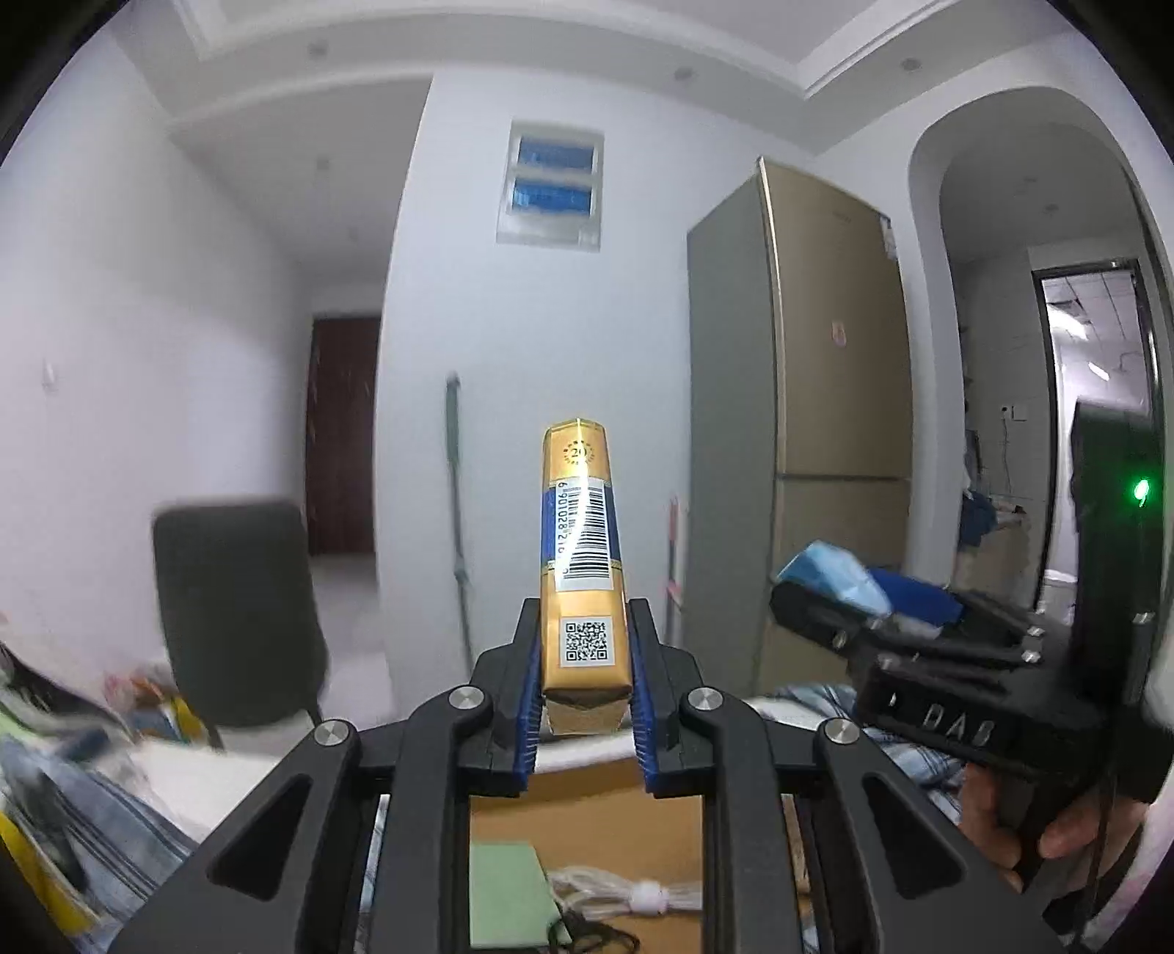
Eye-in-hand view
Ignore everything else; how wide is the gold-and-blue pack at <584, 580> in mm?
20 millimeters
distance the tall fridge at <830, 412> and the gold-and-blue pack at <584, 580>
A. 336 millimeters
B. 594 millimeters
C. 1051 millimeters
C
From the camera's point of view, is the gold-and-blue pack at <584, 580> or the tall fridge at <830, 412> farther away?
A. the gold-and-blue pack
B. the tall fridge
B
